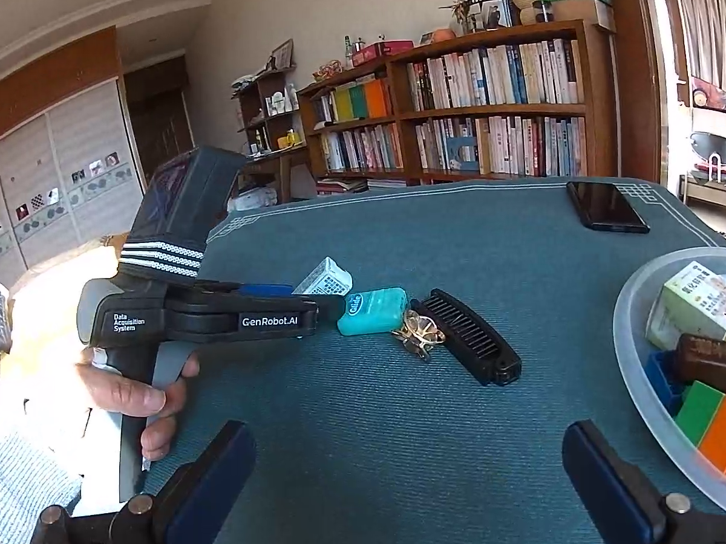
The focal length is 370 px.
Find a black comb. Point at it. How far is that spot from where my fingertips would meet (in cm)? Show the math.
Where the fingertips would meet: at (411, 420), depth ≈ 12.9 cm
Black comb: at (474, 342), depth ≈ 22.8 cm
Forward = object depth - fingertip depth = 22.8 - 12.9 = 9.9 cm
Right of the fingertips ≈ 4.0 cm
Down from the fingertips ≈ -2.1 cm
Straight-line distance = √(forward² + right² + down²) = √(9.9² + 4.0² + (-2.1)²) = 10.9 cm
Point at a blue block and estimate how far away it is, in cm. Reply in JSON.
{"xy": [659, 372], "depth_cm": 15.5}
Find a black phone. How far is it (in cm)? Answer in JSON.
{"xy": [602, 208], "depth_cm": 37.8}
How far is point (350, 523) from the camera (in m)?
0.15
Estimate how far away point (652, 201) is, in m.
0.41
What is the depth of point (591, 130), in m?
0.86
